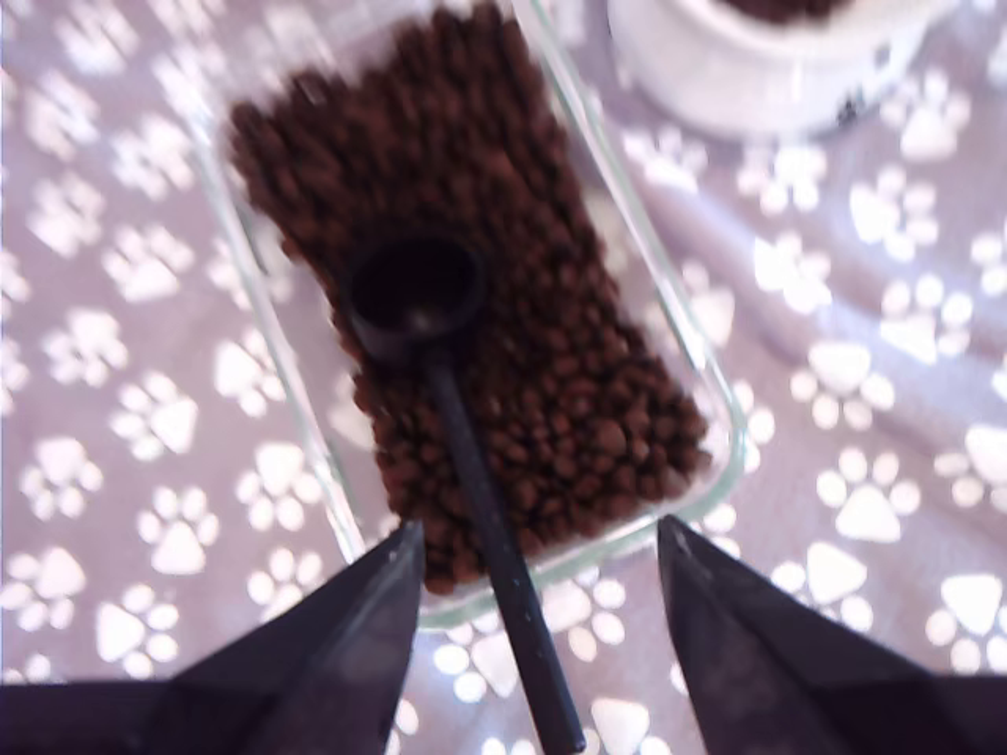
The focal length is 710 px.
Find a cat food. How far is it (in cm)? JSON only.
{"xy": [535, 379], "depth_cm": 23.6}
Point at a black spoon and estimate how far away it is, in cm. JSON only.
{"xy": [414, 293], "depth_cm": 24.1}
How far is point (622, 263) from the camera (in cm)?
26.4
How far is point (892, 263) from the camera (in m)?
0.259
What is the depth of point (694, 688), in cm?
11.2
